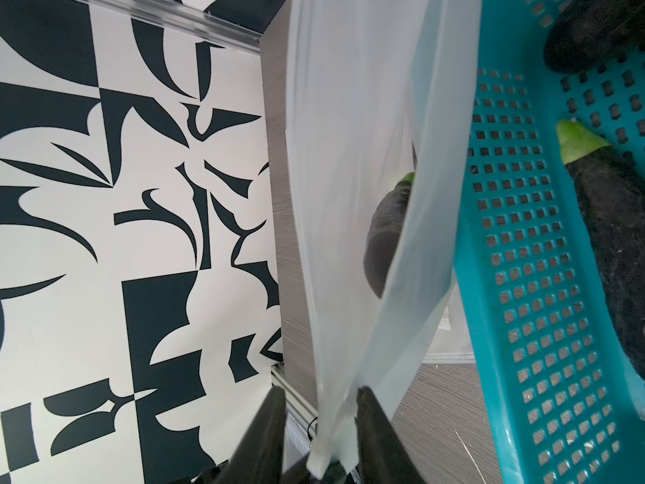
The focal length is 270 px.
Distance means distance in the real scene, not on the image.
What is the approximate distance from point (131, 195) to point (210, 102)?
0.799ft

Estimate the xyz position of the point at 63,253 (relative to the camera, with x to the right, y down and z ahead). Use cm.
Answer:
(-43.8, 1.7, 46.2)

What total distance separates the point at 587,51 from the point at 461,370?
256 mm

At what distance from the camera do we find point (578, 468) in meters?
0.15

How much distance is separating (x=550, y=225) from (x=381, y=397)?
171 mm

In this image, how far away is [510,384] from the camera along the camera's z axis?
0.15 m

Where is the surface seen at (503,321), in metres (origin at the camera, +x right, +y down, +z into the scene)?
(0.104, 0.043, 0.154)

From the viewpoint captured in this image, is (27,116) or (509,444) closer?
(509,444)

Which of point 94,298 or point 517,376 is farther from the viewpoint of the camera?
point 94,298

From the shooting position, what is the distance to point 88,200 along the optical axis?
0.48 meters

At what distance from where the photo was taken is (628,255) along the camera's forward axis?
0.15 meters

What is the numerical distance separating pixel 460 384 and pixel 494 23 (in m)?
0.29

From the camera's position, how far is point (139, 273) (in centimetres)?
52.5

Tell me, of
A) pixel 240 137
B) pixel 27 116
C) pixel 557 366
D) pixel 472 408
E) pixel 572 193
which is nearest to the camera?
pixel 557 366

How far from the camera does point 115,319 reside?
0.51 meters

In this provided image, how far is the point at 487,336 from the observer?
151mm

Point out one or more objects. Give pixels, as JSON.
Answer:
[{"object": "eggplant", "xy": [386, 238]}]

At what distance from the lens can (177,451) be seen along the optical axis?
0.57 m
